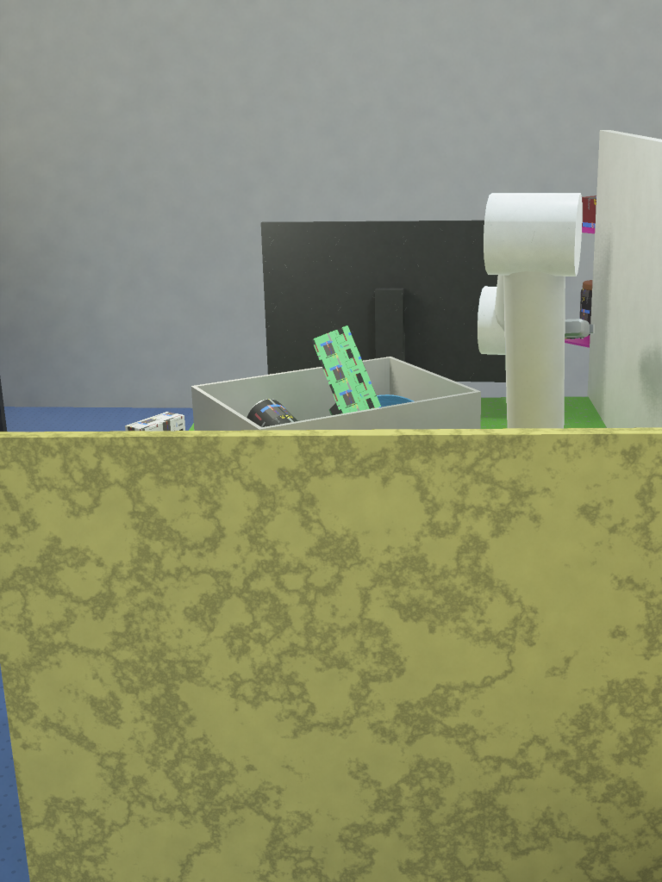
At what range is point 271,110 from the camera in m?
4.526

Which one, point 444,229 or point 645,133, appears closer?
point 444,229

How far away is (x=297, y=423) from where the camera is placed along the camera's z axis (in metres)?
1.647

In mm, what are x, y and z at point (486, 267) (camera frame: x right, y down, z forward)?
(193, -215, 1336)

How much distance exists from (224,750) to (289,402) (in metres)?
0.848

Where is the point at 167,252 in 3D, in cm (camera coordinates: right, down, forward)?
(-72.2, -83.3, 476.7)

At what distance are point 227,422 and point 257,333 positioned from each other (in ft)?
10.268

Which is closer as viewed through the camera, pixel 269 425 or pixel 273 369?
pixel 269 425

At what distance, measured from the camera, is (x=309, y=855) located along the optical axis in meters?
1.267

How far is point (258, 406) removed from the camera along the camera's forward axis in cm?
185.5

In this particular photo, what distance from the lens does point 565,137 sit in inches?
173.89

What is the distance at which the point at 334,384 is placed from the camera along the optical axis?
5.725 feet

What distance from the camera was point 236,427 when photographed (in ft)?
5.597

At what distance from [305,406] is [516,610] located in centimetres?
89.9

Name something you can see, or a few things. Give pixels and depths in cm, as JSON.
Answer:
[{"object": "box", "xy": [346, 371], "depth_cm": 175.1}]

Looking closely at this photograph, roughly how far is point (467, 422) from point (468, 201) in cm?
293.9

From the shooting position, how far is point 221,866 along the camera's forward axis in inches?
50.38
